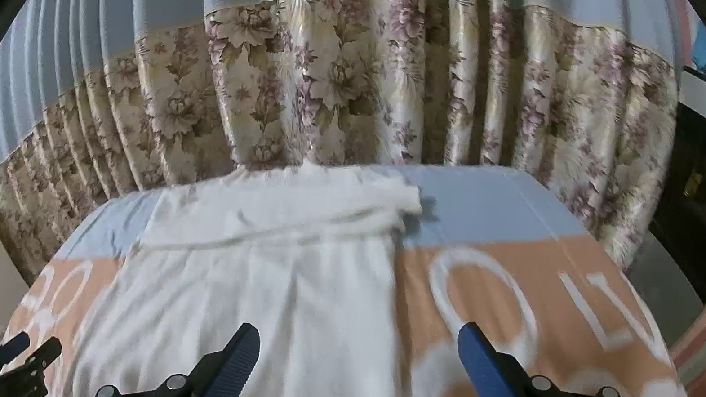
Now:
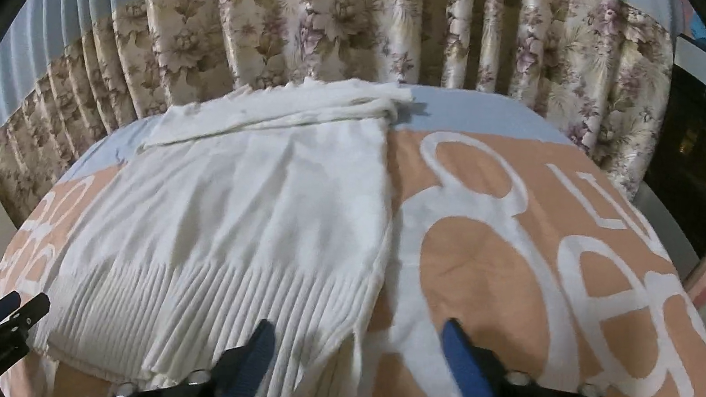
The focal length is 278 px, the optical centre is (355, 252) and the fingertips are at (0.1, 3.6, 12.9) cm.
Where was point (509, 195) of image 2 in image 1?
[519, 339]
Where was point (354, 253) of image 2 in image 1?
out of view
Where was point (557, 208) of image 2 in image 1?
[564, 342]
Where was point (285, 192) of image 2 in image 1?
[293, 352]
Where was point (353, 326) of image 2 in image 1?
out of view
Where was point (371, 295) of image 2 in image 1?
out of view
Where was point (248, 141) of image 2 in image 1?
[248, 264]
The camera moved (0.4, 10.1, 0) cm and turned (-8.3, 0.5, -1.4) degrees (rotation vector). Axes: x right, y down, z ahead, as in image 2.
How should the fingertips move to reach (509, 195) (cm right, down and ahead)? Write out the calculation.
Same point in image 1: (519, 339)
Lens distortion: too large to triangulate
Depth ≈ 22.1 cm
Right of the camera ≈ 13.9 cm
Down from the camera ≈ -5.1 cm
From the fingertips = (right, down, depth) - fingertips = (13.9, -5.1, 22.1) - (0.1, 3.6, 12.9) = (13.8, -8.7, 9.2) cm
If I closed now, would that point be between the fingertips? no
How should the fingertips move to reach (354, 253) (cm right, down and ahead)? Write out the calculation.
Same point in image 1: out of view, so can't triangulate
Depth ≈ 17.1 cm
Right of the camera = (x - centre x) · depth / focal length = (354 - 355) · 17.1 / 278 = -0.1 cm
Down from the camera = (y - centre y) · depth / focal length = (253 - 252) · 17.1 / 278 = 0.1 cm
From the fingertips = (right, down, depth) - fingertips = (-0.1, 0.1, 17.1) - (0.1, 3.6, 12.9) = (-0.2, -3.5, 4.2) cm
If I closed now, would that point be between the fingertips? no
